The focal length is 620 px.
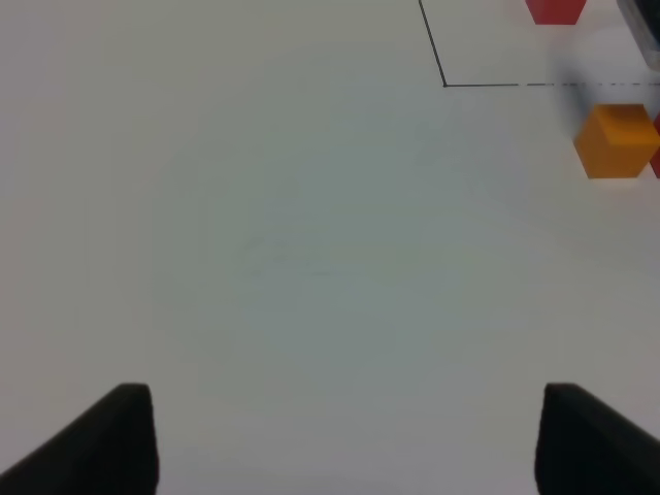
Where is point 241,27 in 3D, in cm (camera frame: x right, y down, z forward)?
(-8.5, -20.3, 57.1)

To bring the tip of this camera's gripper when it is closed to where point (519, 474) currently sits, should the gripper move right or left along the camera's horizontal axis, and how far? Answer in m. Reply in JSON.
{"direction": "right", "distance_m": 0.094}

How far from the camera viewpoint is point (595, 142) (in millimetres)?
479

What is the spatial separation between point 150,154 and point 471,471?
0.311 meters

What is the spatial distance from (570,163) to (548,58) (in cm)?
13.8

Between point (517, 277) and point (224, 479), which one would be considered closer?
point (224, 479)

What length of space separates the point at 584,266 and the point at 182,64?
1.177 feet

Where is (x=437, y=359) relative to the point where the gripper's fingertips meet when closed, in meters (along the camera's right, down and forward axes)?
(0.058, 0.035, 0.252)

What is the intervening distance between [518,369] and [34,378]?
0.905ft

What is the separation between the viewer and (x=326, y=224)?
436mm

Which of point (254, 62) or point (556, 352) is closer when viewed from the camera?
point (556, 352)

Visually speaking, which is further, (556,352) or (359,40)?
(359,40)

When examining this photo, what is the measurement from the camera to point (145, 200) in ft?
1.434

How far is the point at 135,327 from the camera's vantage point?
1.225 feet

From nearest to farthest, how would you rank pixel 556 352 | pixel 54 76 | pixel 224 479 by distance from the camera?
pixel 224 479, pixel 556 352, pixel 54 76

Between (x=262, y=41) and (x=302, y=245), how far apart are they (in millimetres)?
233

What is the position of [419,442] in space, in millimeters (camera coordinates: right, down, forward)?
(46, 104, 343)

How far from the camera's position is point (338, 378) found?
363 millimetres

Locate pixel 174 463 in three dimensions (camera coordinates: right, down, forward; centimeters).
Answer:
(-8.3, 11.0, 32.6)

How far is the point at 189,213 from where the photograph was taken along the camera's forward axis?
1.419 ft

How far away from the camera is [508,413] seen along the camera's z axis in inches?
14.07

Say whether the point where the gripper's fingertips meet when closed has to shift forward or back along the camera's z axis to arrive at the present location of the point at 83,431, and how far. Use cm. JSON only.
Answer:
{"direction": "back", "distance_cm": 2.6}

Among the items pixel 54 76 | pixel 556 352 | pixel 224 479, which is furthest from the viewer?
pixel 54 76

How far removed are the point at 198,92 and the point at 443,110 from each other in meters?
0.203

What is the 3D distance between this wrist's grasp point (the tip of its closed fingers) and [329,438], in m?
0.228

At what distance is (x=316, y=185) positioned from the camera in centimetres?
45.9

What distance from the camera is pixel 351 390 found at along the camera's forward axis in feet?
1.176
